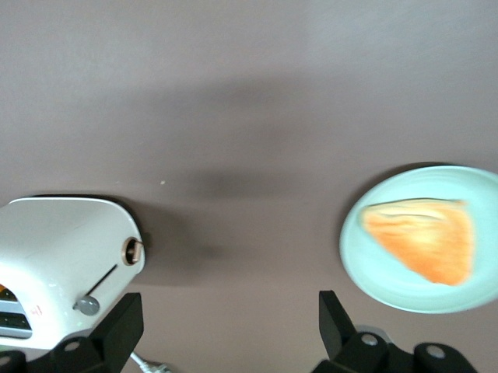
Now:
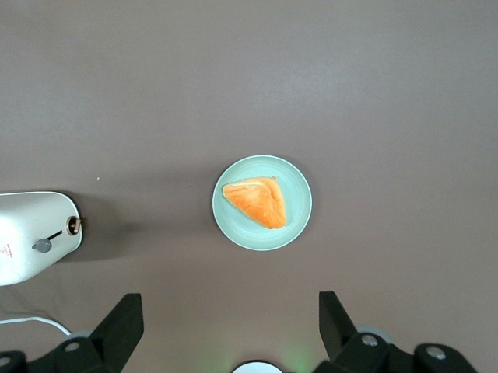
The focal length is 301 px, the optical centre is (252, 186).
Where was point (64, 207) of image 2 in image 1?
[118, 227]
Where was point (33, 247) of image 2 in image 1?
[74, 307]
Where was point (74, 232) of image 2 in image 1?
[132, 262]
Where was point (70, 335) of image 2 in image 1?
[137, 358]
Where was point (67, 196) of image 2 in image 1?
[121, 207]
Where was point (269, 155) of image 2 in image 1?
[459, 163]
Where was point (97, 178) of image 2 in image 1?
[162, 181]
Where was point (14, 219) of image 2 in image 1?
[41, 269]
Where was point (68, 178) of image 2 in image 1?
[121, 178]
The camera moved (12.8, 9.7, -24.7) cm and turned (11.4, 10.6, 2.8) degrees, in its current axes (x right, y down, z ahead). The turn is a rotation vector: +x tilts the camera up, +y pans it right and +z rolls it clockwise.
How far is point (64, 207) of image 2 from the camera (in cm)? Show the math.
In image 1: (118, 227)
Lens distortion: small
Without the rotation = (118, 227) rotated by (-11.4, -10.6, -2.8) degrees = (38, 309)
Shift in y = 309 - 207 = 102 px
Pixels from centre = 309 - 186 = 123 px
Depth = (focal length * move down - pixels from centre * move ahead) / shift = (301 * 9.7 - 123 * (-24.7)) / 102 = (2919.7 - (-3038.1)) / 102 = 5957.8 / 102 = 58.4 cm
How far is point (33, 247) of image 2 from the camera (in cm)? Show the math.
In image 1: (74, 307)
Lens distortion: small
Without the rotation = (74, 307) rotated by (-11.4, -10.6, -2.8) degrees = (-32, 424)
Shift in y = 424 - 247 = 177 px
Pixels from centre = 424 - 186 = 238 px
Depth = (focal length * move down - pixels from centre * move ahead) / shift = (301 * 9.7 - 238 * (-24.7)) / 177 = (2919.7 - (-5878.6)) / 177 = 8798.3 / 177 = 49.7 cm
